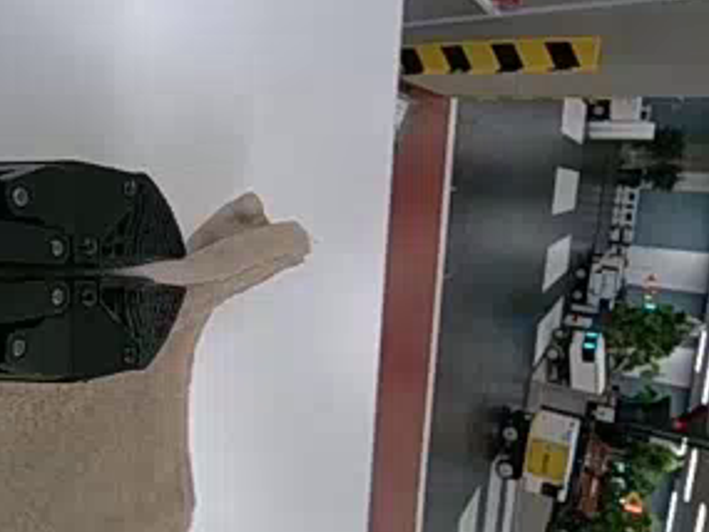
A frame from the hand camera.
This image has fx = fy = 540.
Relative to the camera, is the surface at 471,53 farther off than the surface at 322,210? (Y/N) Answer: Y
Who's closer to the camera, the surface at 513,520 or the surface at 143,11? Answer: The surface at 143,11
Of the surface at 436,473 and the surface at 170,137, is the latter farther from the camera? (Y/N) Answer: N
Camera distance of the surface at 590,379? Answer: 6.52 metres
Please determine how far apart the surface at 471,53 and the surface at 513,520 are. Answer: 6.11 metres
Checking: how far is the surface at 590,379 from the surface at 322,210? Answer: 6.92 metres
